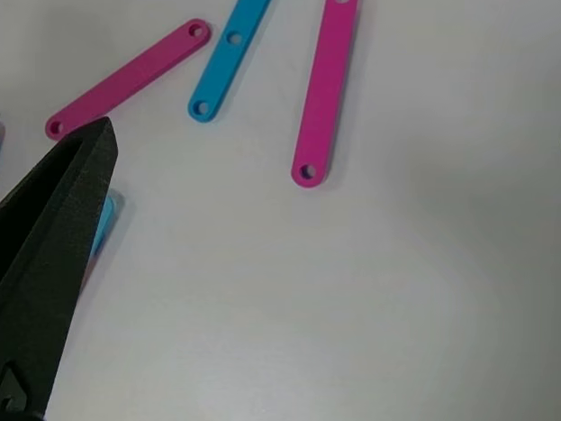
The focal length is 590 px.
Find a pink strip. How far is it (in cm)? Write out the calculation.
Position in the image: (153, 62)
Edges: (49, 136), (207, 24)
Size in the image = √((207 − 49)² + (136 − 24)²) = 194 px
Actual size ≈ 13.1 cm
Distance = focal length × actual size ÷ size in the image = 590 × 13.1 ÷ 194 = 39.8 cm
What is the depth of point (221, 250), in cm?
36.1
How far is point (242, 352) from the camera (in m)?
0.345
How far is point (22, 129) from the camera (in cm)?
40.2
